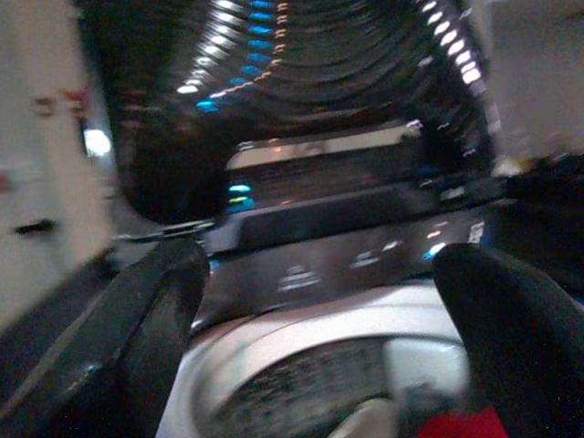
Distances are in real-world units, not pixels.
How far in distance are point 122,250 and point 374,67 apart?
0.327 meters

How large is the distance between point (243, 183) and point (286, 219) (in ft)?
0.197

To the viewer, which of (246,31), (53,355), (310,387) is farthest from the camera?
(310,387)

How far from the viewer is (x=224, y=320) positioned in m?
0.410

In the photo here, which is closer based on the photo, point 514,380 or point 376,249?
point 514,380

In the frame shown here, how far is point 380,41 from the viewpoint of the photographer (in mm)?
406

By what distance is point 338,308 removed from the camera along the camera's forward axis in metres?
0.441

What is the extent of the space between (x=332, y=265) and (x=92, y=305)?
36.2 cm

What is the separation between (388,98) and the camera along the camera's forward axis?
413mm

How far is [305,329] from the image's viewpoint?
1.456 ft

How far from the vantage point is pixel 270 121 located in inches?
15.51

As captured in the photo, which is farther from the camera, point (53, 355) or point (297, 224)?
point (297, 224)

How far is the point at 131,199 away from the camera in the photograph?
36.8 cm

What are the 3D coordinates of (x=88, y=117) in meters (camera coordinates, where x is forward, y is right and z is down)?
(0.357, -0.198, -0.097)

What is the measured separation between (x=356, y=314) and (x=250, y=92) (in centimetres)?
28.0

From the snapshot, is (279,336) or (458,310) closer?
(458,310)

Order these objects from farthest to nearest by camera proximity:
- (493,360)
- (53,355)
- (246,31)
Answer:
(246,31) > (493,360) > (53,355)

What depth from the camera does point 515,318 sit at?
7.2 cm

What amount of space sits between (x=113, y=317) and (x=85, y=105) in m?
0.362

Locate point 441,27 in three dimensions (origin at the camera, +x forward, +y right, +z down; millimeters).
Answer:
(422, 167, -217)

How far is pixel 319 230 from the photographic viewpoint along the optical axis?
1.343ft

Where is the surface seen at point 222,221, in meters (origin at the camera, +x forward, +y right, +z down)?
(0.392, -0.076, 0.003)

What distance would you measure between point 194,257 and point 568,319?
2.96 inches
